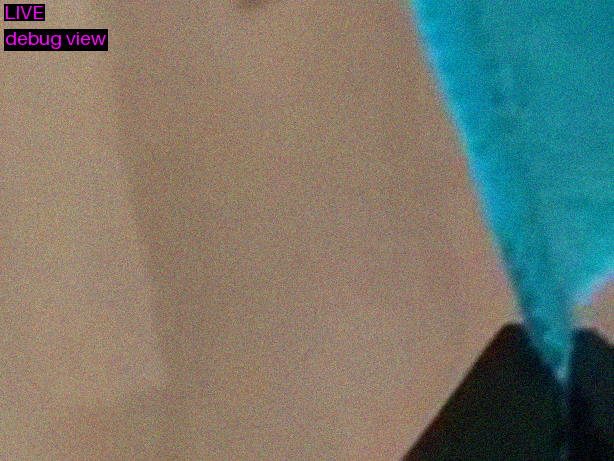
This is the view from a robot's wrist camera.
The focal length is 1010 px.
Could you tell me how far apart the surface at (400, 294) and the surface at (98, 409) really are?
Around 10.5 centimeters, point to point.
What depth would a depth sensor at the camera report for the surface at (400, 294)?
I'd say 26.3 centimeters.
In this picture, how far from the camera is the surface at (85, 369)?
Roughly 31.6 centimeters from the viewpoint.
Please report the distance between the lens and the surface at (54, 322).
32.3 centimeters, roughly.
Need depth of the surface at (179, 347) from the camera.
Looks like 29.9 centimeters.
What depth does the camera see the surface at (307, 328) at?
Looks like 27.7 centimeters.
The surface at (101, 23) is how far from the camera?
It's 31.4 centimeters away.
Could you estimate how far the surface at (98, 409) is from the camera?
31.3 centimeters or so.
